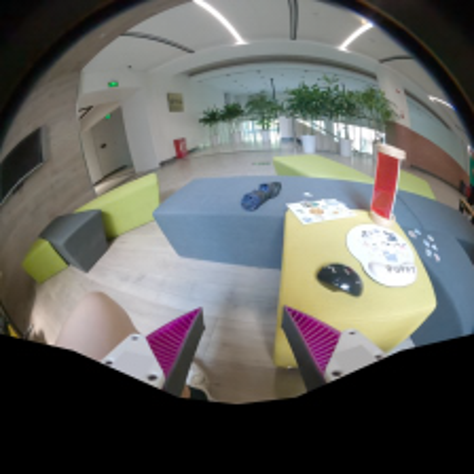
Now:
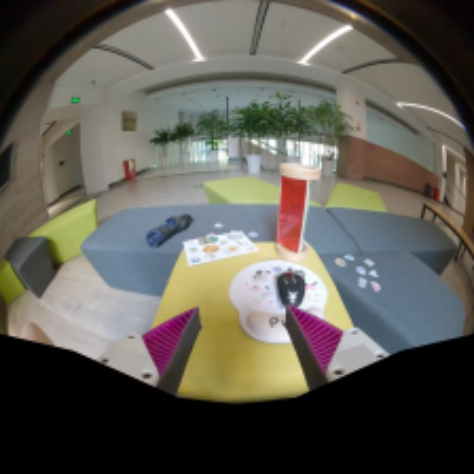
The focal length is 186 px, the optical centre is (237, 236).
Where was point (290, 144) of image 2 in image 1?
[342, 127]
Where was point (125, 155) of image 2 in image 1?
[175, 134]
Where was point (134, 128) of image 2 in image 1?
[181, 108]
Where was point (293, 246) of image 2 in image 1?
[385, 214]
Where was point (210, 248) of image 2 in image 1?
[316, 211]
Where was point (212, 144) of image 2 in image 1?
[263, 124]
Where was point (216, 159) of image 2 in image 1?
[268, 139]
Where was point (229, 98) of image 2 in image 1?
[274, 80]
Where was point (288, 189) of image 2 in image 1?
[384, 164]
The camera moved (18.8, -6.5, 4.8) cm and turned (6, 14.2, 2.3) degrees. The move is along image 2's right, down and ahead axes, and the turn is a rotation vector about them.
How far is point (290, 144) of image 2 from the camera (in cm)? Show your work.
In image 1: (342, 127)
Lens distortion: too large to triangulate
Depth by eye ≈ 471.6 cm
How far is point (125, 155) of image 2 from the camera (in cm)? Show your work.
In image 1: (175, 134)
Lens distortion: too large to triangulate
Depth by eye ≈ 439.4 cm
